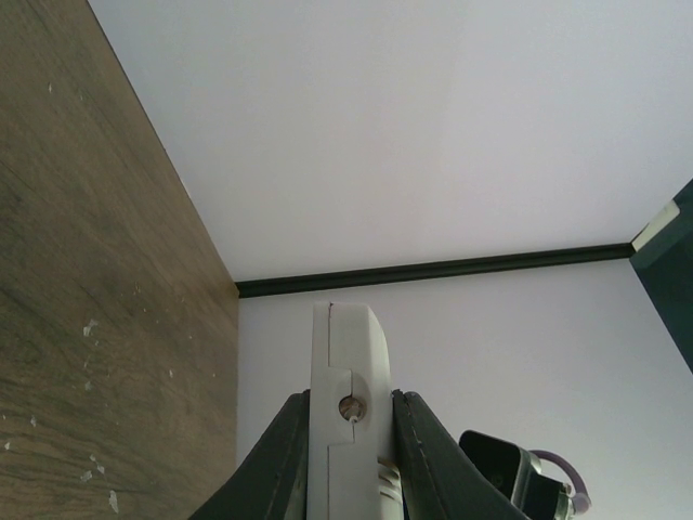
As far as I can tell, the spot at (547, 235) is 0.949 meters from the camera.
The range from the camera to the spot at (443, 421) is 0.825 meters.
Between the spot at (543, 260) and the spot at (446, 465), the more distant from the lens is the spot at (543, 260).
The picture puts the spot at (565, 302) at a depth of 0.965 meters.
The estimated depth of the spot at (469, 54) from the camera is 0.538 meters.
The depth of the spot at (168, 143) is 0.593 meters.
